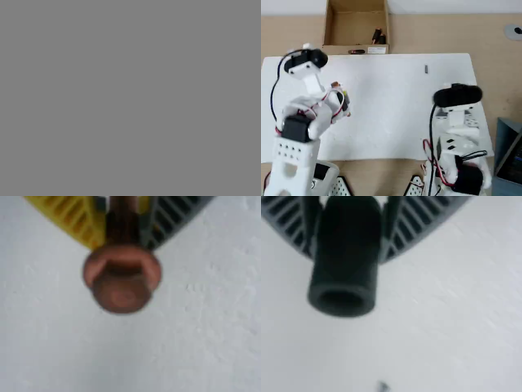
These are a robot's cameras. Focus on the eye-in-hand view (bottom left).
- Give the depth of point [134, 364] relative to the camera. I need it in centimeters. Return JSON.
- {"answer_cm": 26.1}
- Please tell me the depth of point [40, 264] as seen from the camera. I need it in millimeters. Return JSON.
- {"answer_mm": 263}
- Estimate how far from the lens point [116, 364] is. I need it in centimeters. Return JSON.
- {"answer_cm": 25.6}
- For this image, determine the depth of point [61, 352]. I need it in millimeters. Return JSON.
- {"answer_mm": 244}
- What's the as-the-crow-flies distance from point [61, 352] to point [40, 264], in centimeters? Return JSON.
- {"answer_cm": 12.5}
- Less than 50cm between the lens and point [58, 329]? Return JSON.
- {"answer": true}
